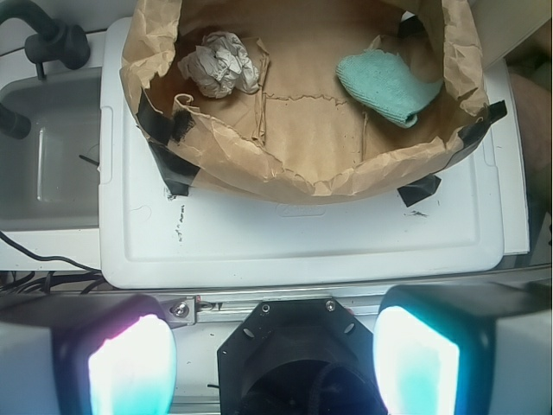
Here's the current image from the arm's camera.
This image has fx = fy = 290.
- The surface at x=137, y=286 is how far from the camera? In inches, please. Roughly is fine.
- 12 in
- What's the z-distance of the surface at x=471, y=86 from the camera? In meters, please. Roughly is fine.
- 0.18 m
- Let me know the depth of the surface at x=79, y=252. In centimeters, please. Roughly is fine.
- 31 cm
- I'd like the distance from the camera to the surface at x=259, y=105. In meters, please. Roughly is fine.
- 0.29 m
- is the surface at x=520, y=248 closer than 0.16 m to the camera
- no
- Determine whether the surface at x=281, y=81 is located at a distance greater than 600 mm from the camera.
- no
